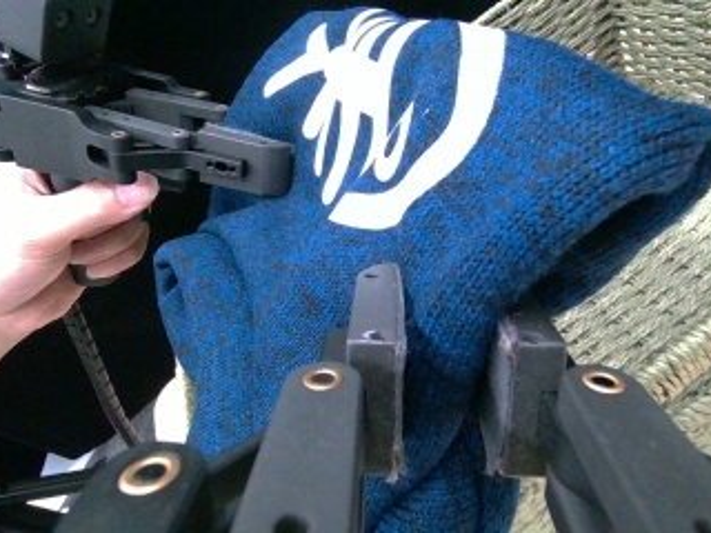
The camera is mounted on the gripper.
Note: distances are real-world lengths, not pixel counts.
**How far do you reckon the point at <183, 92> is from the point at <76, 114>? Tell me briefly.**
Looks like 6.9 centimeters.

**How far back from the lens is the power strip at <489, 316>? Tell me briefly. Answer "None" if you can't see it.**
None

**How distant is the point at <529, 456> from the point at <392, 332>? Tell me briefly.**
Roughly 3.0 centimeters in a straight line.

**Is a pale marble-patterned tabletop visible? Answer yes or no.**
No

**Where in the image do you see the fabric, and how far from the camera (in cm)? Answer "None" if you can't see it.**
<494, 189>, 8.1 centimeters

